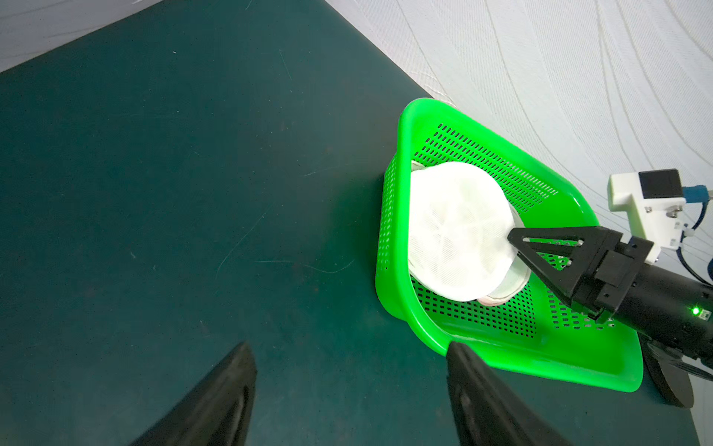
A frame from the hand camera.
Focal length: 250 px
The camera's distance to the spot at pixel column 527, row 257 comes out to 26.3 cm.
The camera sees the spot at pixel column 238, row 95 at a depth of 29.8 cm.
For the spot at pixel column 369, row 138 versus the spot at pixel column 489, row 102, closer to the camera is the spot at pixel column 369, row 138.
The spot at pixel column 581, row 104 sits 42.3 cm from the camera.
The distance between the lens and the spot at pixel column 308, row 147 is 31.4 cm.
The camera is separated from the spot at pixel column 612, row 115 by 41.7 cm.
